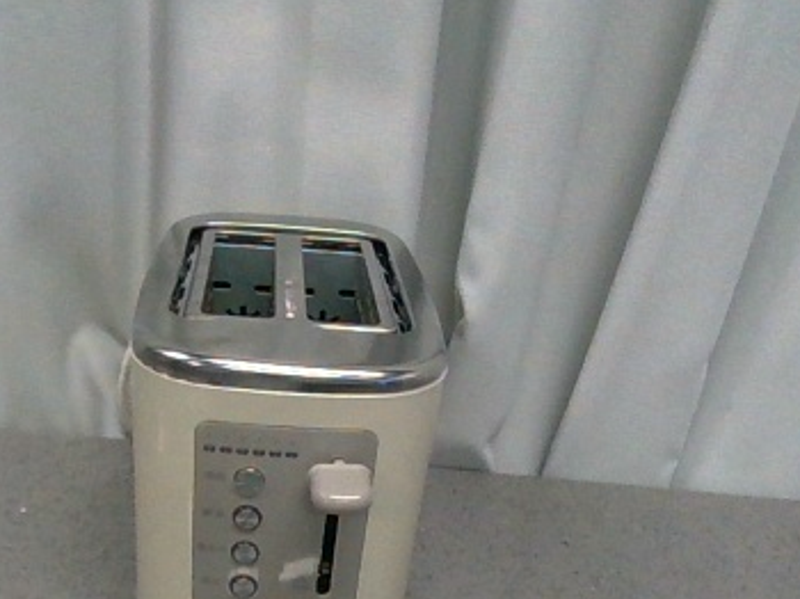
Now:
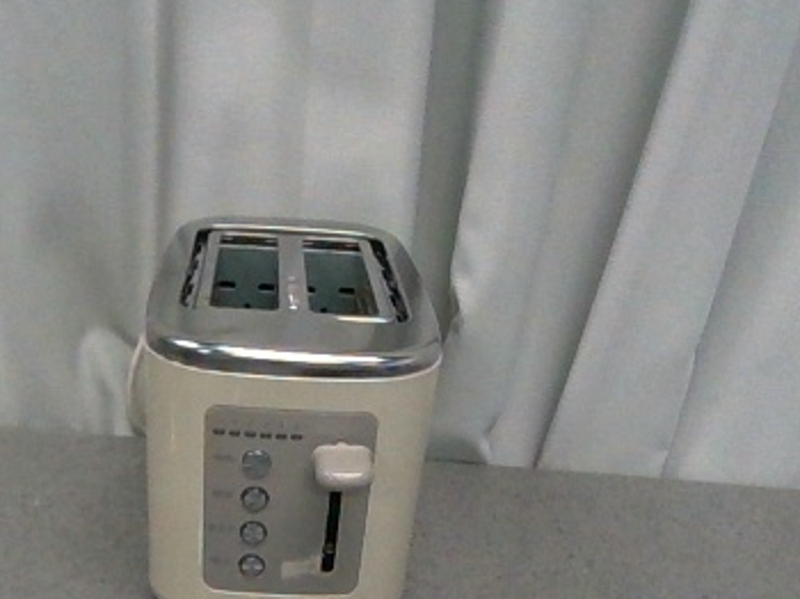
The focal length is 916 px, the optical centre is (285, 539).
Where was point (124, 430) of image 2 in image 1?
[115, 432]
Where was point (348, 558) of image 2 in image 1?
[345, 581]
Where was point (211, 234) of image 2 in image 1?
[205, 232]
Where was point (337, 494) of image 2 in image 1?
[333, 517]
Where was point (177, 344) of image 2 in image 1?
[166, 355]
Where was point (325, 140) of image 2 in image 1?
[326, 134]
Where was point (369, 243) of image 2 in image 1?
[371, 244]
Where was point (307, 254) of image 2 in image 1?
[306, 255]
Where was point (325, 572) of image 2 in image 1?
[321, 594]
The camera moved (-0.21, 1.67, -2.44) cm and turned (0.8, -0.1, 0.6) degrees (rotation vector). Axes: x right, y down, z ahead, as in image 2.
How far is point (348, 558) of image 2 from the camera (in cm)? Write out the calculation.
Match in image 1: (345, 581)
Lens distortion: small
Without the rotation = (345, 581) rotated by (-0.8, 0.1, -0.6) degrees = (347, 593)
Shift in y = 593 - 558 = 35 px
Pixels from centre = 593 - 539 = 54 px
Depth = (focal length · move down - pixels from centre · move ahead) / shift = (916 · 1.67 - 54 · (-2.44)) / 35 = (1529.72 - (-131.76)) / 35 = 1661.48 / 35 = 47.5 cm
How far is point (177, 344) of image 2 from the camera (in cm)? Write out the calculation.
Match in image 1: (166, 355)
Lens distortion: small
Without the rotation = (166, 355) rotated by (-0.8, 0.1, -0.6) degrees = (166, 370)
Shift in y = 370 - 344 = 26 px
Pixels from centre = 370 - 539 = -169 px
Depth = (focal length · move down - pixels from centre · move ahead) / shift = (916 · 1.67 - (-169) · (-2.44)) / 26 = (1529.72 - 412.36) / 26 = 1117.36 / 26 = 43.0 cm
